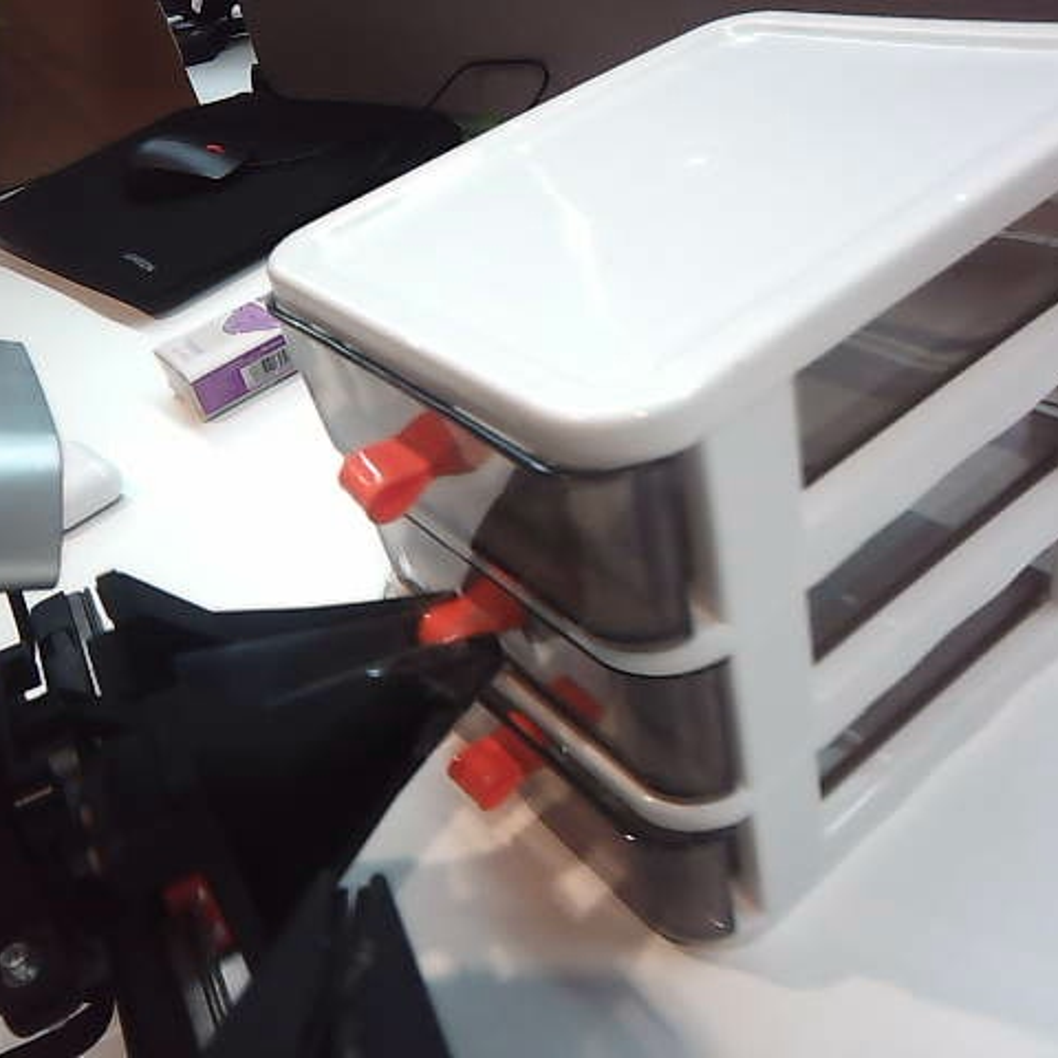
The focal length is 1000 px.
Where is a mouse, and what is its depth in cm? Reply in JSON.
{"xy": [168, 164], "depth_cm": 75.4}
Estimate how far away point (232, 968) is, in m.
0.183
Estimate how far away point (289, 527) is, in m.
0.434
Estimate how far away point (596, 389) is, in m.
0.163
